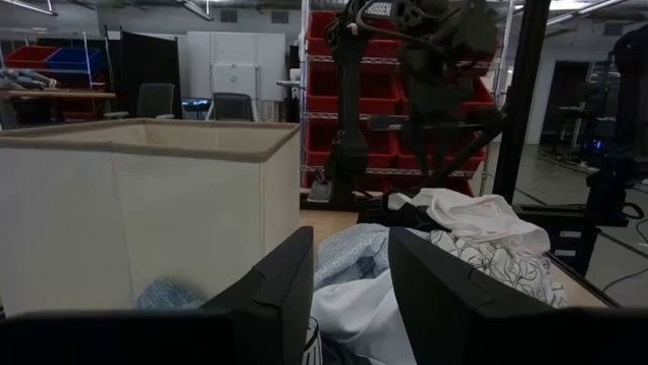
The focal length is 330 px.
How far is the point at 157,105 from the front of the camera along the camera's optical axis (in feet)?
11.47

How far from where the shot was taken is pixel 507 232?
46.8 cm

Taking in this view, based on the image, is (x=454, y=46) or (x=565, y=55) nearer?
(x=454, y=46)

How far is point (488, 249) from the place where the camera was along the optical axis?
413mm

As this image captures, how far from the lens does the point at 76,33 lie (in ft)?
16.52

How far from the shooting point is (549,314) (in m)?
0.04

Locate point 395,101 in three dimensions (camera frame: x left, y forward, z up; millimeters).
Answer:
(-408, 1875, 460)

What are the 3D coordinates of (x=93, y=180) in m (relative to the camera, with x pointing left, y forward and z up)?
(0.209, 0.297, 0.001)

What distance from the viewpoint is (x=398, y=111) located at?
6.192 feet

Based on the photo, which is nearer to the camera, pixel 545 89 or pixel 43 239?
pixel 43 239

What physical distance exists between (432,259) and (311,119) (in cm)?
194.7

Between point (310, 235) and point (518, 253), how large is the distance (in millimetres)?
427

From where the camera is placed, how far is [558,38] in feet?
16.13

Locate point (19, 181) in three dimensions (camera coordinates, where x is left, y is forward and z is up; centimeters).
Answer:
(28.1, 30.3, 0.0)

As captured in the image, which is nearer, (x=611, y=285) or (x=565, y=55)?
(x=611, y=285)

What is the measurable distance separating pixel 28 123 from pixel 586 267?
4374mm

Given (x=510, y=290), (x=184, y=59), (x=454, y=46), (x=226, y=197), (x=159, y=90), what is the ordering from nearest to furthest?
(x=510, y=290), (x=226, y=197), (x=454, y=46), (x=159, y=90), (x=184, y=59)

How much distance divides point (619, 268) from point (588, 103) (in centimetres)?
362.9

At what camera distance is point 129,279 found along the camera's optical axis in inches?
12.79

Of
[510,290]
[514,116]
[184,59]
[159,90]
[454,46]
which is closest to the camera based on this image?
[510,290]

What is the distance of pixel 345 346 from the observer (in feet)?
0.91

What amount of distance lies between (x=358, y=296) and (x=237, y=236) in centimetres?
12.2

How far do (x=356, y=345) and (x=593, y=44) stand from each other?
6504 millimetres
